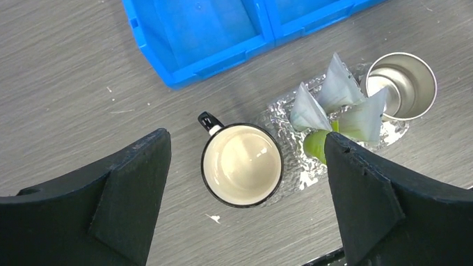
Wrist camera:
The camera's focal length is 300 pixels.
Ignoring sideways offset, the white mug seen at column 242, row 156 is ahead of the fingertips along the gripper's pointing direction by 8.2cm.
